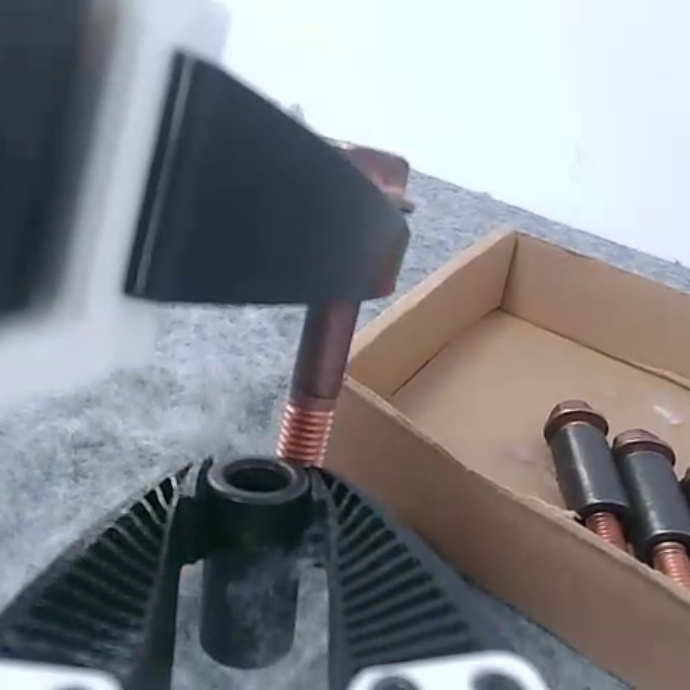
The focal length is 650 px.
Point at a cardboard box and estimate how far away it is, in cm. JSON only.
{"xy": [526, 324], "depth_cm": 28.8}
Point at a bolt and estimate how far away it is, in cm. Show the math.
Pixel: (590, 482)
Edges: (559, 486), (615, 469)
Size in the image = sqrt((615 - 559)^2 + (486 - 469)^2) = 59 px
True size: about 1.7 cm
Distance from the camera = focal length * true size / size in the image = 650 * 1.7 / 59 = 18.7 cm
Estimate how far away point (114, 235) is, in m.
0.06
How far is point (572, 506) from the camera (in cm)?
19.5
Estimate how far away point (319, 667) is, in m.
0.16
